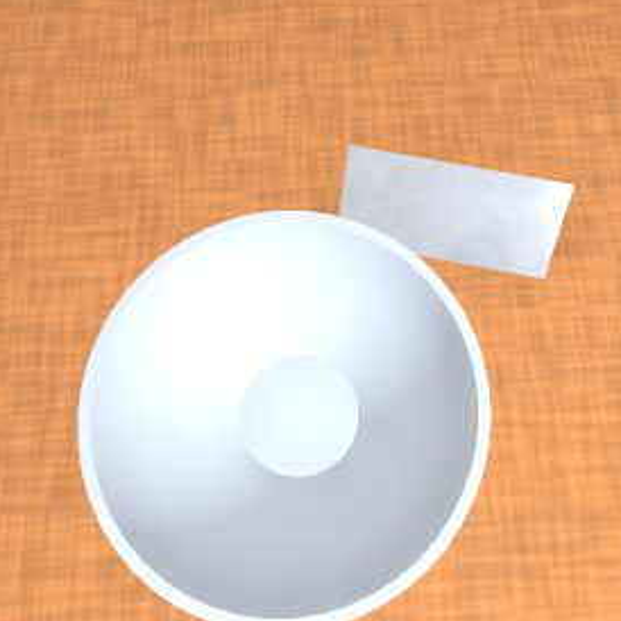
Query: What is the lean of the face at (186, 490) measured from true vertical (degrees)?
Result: about 38°
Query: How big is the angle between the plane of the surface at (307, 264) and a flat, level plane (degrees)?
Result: about 62°
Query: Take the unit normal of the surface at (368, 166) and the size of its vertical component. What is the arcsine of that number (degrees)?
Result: about 45°
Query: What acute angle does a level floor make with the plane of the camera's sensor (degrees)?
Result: about 13°
